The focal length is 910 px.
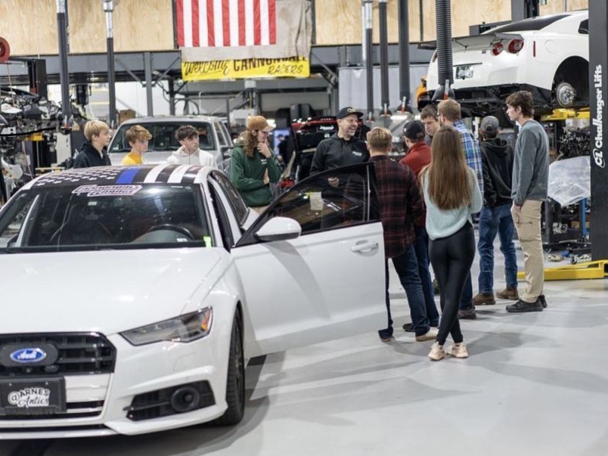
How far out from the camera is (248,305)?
489 cm

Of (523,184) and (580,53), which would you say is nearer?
(523,184)

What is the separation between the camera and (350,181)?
228 inches

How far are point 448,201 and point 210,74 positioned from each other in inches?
665

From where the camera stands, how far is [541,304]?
7.71m

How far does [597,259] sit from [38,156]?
1116 centimetres

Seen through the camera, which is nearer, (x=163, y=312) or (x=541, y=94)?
(x=163, y=312)

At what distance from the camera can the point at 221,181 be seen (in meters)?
5.93

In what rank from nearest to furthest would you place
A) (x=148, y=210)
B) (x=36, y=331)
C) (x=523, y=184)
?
(x=36, y=331)
(x=148, y=210)
(x=523, y=184)

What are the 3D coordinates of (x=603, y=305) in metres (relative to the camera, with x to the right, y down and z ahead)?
(2.58, 0.67, 7.80)

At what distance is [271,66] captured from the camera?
2189 centimetres

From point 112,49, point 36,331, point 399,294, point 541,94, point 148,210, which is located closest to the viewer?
point 36,331

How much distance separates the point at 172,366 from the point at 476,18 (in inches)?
782

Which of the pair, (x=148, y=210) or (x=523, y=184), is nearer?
(x=148, y=210)

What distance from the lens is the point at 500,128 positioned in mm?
13217

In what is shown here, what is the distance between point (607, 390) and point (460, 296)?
42.6 inches

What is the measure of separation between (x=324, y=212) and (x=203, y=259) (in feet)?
4.07

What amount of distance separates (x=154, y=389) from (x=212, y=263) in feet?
2.80

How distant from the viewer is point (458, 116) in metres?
6.74

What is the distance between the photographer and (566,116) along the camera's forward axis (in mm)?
10584

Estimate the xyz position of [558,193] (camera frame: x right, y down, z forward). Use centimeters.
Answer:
(289, -39, 1026)

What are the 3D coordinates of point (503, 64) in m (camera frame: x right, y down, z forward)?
(2.37, -1.94, 10.77)

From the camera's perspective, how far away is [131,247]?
496 cm
